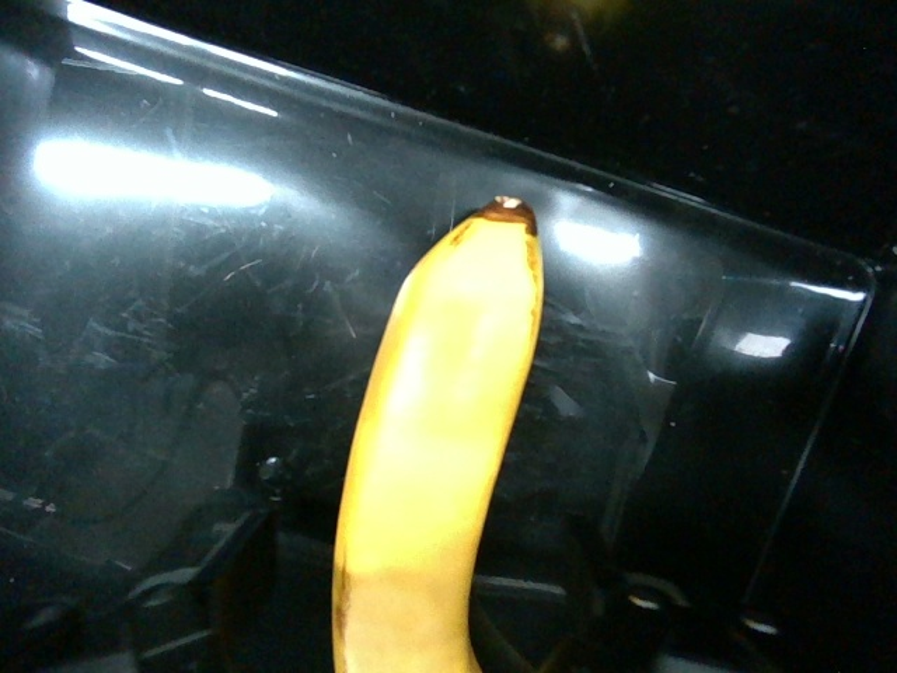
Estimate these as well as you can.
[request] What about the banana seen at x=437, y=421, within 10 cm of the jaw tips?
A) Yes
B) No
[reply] A
